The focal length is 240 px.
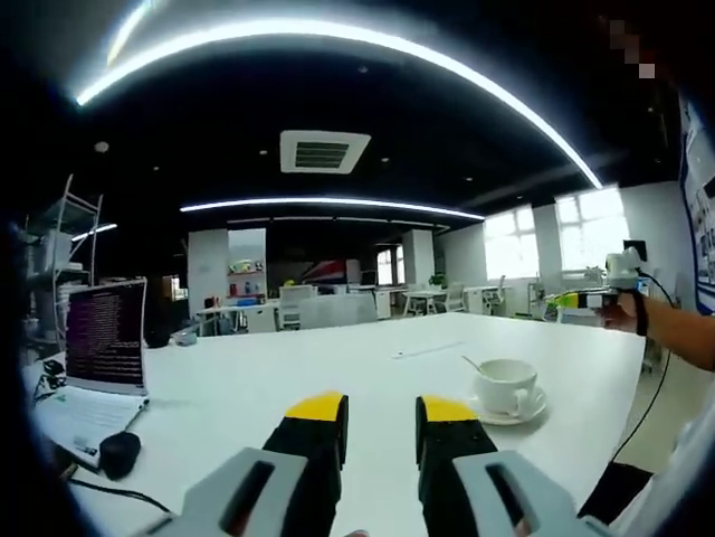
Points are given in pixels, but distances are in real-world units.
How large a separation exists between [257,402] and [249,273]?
12.514ft

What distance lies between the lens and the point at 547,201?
370.2 cm

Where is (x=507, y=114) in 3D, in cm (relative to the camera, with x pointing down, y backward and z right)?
(-187.7, -169.1, 141.6)

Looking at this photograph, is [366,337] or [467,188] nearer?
[366,337]

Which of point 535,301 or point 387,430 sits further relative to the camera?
point 535,301

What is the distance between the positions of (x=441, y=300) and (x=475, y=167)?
243.6 centimetres

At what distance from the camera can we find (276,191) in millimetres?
3343

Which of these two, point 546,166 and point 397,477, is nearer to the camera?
point 397,477

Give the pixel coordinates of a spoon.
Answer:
[474,365]

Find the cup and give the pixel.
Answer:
(505,386)

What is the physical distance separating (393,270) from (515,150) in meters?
4.006

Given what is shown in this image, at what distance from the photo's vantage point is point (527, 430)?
0.229 metres

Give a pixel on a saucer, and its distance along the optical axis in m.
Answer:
(534,412), 0.238 m

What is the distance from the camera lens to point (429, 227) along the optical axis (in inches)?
232.80

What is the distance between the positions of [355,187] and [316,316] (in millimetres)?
2983

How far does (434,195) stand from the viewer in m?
4.139

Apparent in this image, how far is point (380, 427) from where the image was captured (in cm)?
30.2

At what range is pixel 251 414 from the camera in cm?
32.2

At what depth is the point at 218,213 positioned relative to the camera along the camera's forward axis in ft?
12.740

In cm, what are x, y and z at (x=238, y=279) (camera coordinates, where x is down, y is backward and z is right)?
(-19.4, -352.0, -231.4)

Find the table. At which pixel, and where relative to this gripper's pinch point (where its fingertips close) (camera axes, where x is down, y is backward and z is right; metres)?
(335, 374), offset (0.147, -0.406, -0.091)
